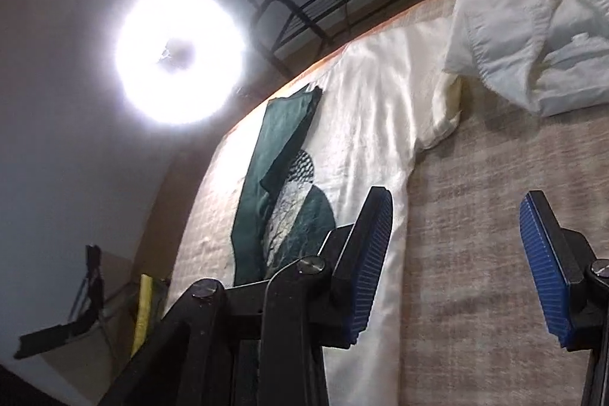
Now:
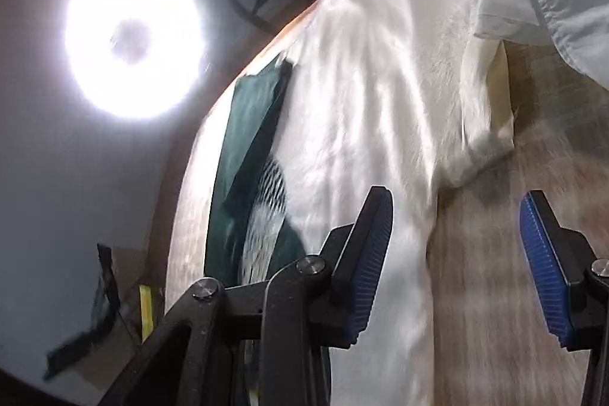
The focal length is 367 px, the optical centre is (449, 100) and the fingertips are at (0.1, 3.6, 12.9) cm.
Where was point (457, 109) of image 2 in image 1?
[430, 110]
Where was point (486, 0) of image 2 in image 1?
[449, 53]
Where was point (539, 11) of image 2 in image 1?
[475, 59]
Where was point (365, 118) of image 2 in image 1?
[375, 120]
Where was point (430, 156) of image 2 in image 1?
[413, 135]
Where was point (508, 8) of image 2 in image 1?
[460, 57]
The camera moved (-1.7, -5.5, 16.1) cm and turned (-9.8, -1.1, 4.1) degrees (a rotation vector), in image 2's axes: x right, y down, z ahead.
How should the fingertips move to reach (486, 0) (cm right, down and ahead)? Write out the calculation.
Match in image 1: (449, 53)
Lens distortion: small
With the camera's turn undone = (449, 53) rotated by (9.8, 1.1, -4.1) degrees = (450, -13)
Shift in x = 450 - 486 = -36 px
Pixels from centre = 450 - 449 = 1 px
Depth = (focal length * move right - pixels from centre * move ahead) / shift = (367 * (-1.7) - 1 * 16.1) / (-36) = (-623.9 - 16.1) / (-36) = -640 / (-36) = 17.8 cm
Right of the camera = (x - centre x) * depth / focal length = (486 - 449) * 17.8 / 367 = 1.8 cm
Down from the camera = (y - centre y) * depth / focal length = (0 - 100) * 17.8 / 367 = -4.9 cm
Offset = (right, down, depth) - fingertips = (1.8, -4.9, 17.8) - (0.1, 3.6, 12.9) = (1.7, -8.5, 4.9) cm
Between the fingers? no
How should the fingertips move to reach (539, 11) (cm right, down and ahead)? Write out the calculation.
Match in image 1: (475, 59)
Lens distortion: too large to triangulate
Depth ~ 16.5 cm
Right of the camera ~ 4.2 cm
Down from the camera ~ -4.2 cm
Offset = (right, down, depth) - fingertips = (4.2, -4.2, 16.5) - (0.1, 3.6, 12.9) = (4.1, -7.8, 3.6) cm
Between the fingers? no
